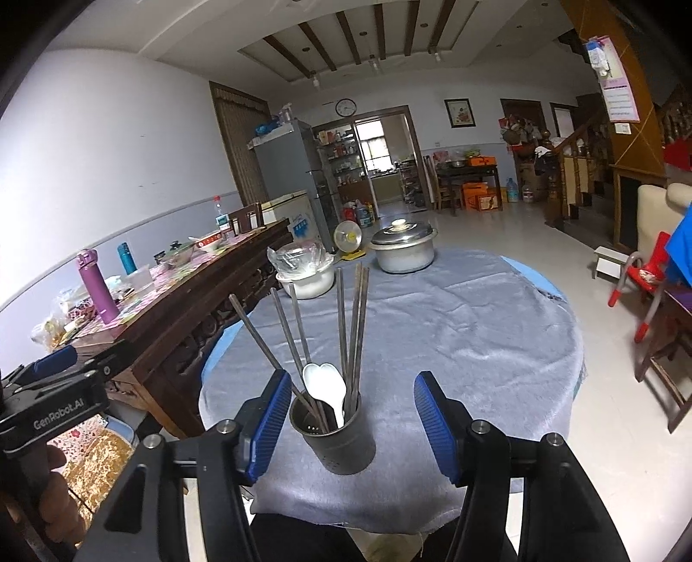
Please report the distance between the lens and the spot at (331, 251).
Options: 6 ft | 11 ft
11 ft
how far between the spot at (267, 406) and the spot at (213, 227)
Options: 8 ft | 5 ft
8 ft
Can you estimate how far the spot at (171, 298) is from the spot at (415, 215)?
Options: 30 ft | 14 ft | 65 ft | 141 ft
14 ft
